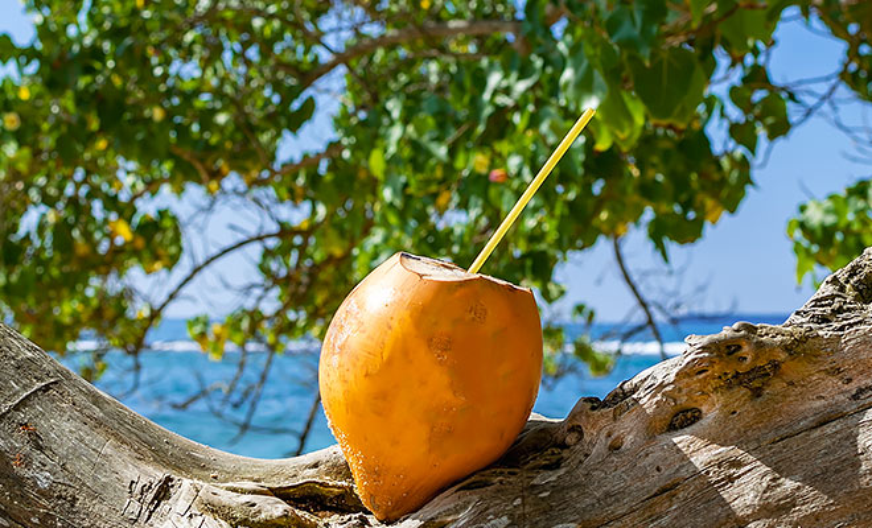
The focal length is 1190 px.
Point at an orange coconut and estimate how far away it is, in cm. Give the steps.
Pixel: (428, 378)
Opposite edges: (373, 512), (473, 275)
Size in the image = √((473 - 373)² + (512 - 275)²) = 257 px
True size ≈ 18.6 cm
Distance = focal length × true size / size in the image = 1190 × 18.6 / 257 = 86.1 cm
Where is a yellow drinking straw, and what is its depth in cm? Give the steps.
Pixel: (531, 189)
Opposite edges: (471, 272), (592, 108)
Size in the image = √((592 - 471)² + (272 - 108)²) = 204 px
True size ≈ 15.1 cm
Distance = focal length × true size / size in the image = 1190 × 15.1 / 204 = 88.1 cm
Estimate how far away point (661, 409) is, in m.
0.857
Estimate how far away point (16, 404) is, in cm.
85.6
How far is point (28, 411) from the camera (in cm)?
85.8
